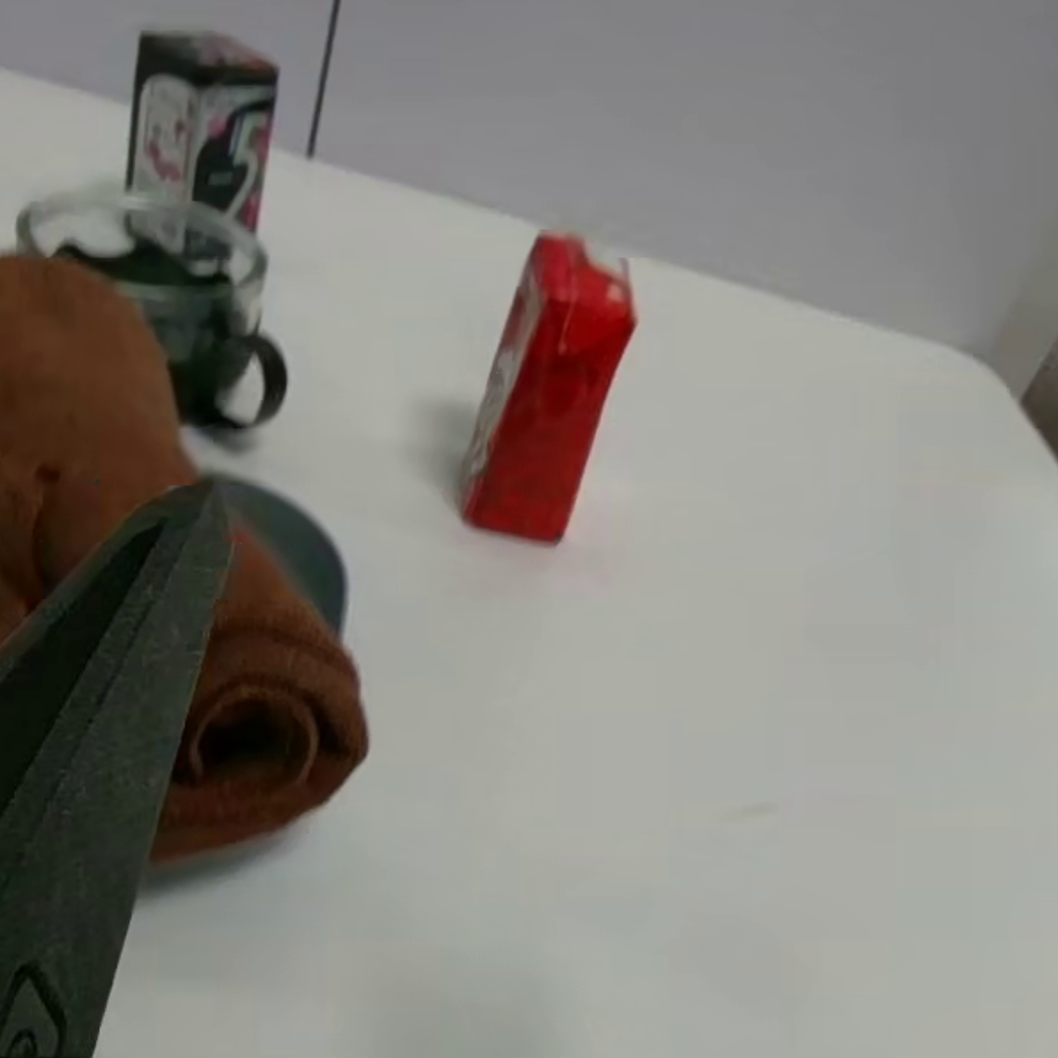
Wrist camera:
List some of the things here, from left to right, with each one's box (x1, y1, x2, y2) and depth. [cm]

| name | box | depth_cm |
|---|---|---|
| glass mug | [18, 187, 286, 429] | 37.7 |
| black small box | [126, 32, 277, 231] | 43.3 |
| red box | [461, 233, 635, 542] | 33.6 |

